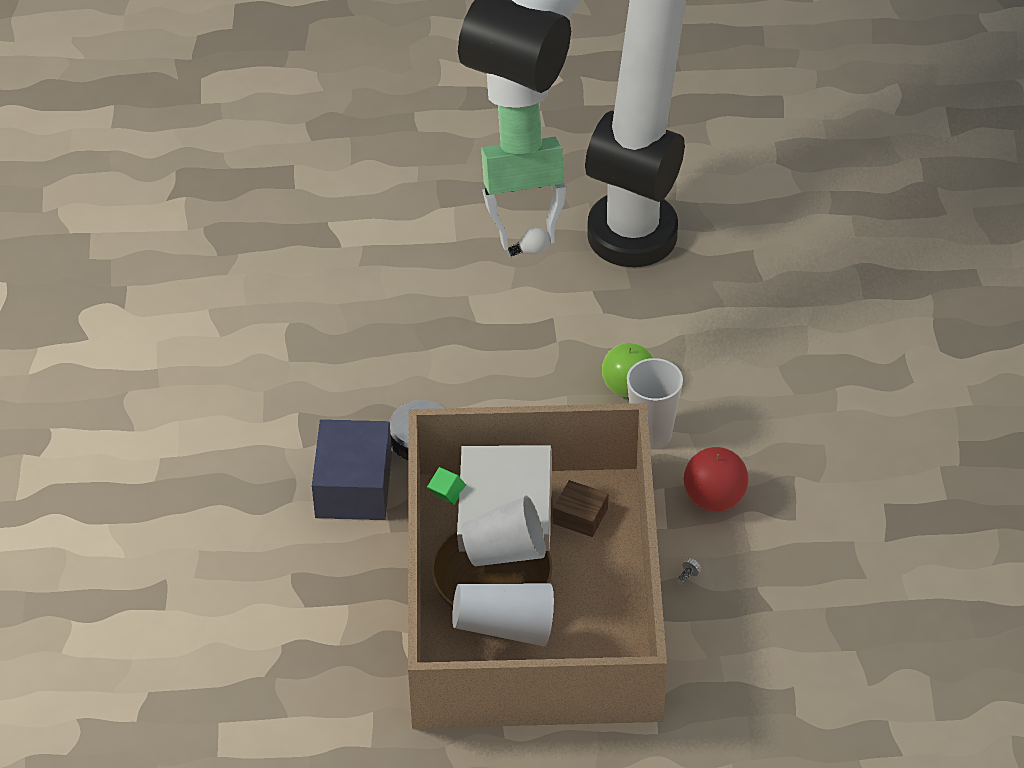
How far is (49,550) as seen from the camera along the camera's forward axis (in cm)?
333.1

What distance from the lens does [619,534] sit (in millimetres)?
3335

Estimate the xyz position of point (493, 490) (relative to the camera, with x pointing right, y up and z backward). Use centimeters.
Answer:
(-2.3, -13.2, -327.0)

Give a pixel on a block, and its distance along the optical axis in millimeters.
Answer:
[580,508], 3323 millimeters

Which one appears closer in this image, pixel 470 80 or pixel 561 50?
pixel 561 50

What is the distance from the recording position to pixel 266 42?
13.014ft

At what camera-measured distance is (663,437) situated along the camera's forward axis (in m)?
3.414

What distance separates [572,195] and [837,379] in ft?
1.621

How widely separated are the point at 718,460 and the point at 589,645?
294mm

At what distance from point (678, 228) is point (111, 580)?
0.955 meters

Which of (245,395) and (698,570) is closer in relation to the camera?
(698,570)

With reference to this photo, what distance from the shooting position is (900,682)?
125.37 inches

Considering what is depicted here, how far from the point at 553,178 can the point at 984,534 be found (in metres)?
0.707

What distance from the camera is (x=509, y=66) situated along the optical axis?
3.133 meters

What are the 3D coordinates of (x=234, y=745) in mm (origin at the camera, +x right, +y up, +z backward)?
(-329, -429, -3134)

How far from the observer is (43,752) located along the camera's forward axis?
313.1 cm

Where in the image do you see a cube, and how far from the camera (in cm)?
(446, 485), 325.0 cm

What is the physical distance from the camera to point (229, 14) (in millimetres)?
4010

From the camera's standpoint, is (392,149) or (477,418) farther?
(392,149)
